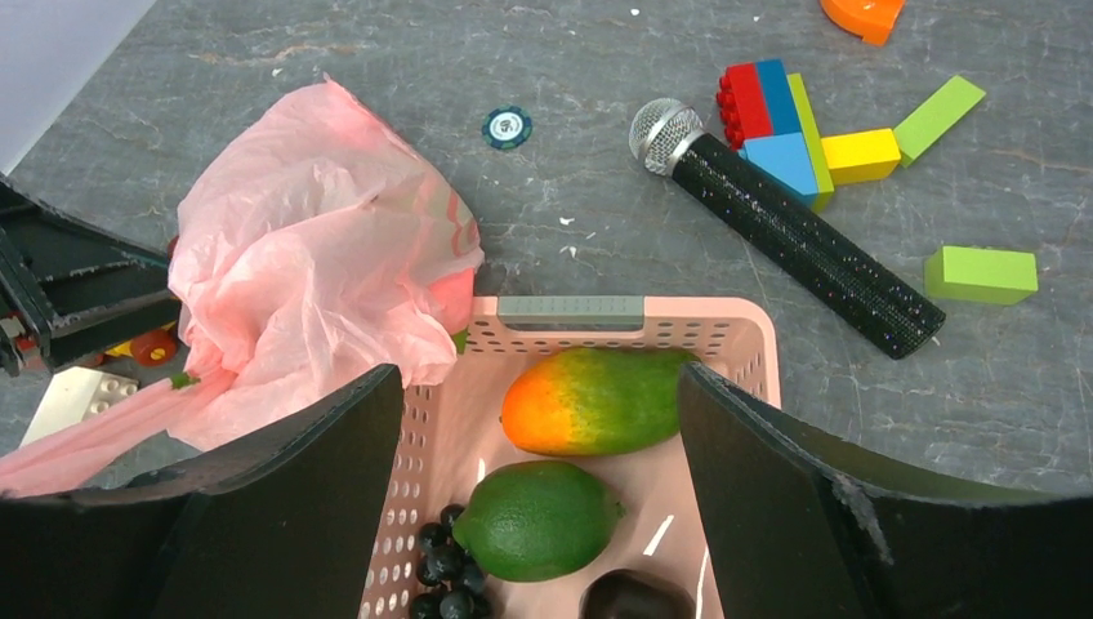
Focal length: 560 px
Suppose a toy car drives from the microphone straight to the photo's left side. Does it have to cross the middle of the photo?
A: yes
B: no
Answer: A
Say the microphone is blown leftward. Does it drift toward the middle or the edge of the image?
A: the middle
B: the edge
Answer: A
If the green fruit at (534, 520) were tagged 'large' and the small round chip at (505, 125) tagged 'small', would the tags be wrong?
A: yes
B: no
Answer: B
